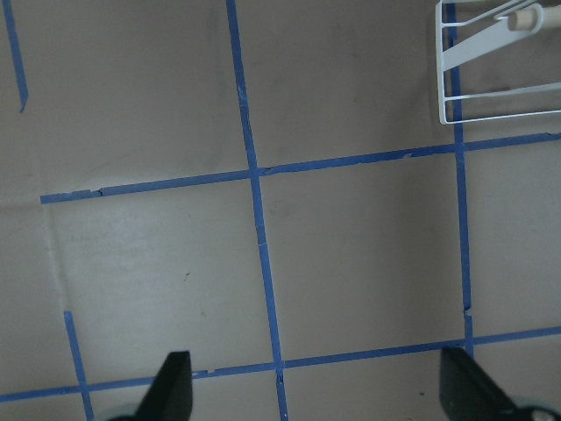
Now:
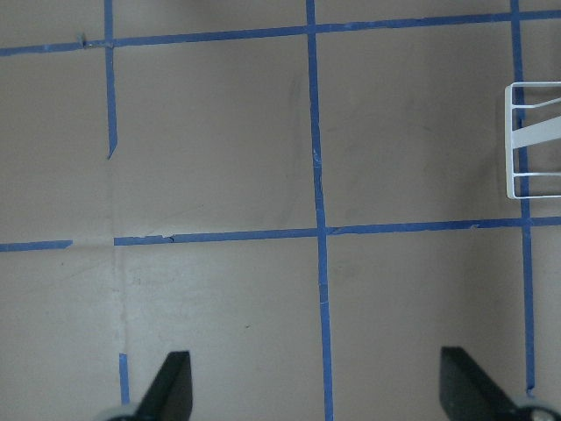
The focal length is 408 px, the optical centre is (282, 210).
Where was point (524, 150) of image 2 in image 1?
[456, 71]
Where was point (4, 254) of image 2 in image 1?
out of view
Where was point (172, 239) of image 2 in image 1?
[100, 192]
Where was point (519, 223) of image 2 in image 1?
[452, 149]
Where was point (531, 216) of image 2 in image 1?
[464, 140]
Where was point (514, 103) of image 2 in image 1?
[444, 21]
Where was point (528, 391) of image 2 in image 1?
[465, 311]
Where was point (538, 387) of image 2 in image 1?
[474, 308]
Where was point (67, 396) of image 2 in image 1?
[17, 355]
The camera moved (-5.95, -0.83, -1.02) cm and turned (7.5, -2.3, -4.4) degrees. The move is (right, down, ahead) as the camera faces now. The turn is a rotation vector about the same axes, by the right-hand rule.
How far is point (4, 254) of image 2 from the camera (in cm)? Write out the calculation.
Same point in image 1: out of view, so can't triangulate
Estimated depth ≈ 49.7 cm
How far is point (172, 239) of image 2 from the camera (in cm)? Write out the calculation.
Same point in image 1: (100, 192)
Lens distortion: small
Without the rotation = (100, 192) rotated by (-7.5, 2.3, 4.4) degrees = (119, 232)
Disparity in x = 119 − 172 = -53 px
Pixels from centre = 119 − 282 = -163 px
Depth = (focal length × move right − pixels from centre × move ahead) / disparity = (408 × (-5.95) − (-163) × (-1.02)) / (-53) = (-2427.6 − 166.26) / (-53) = -2593.86 / (-53) = 48.9 cm
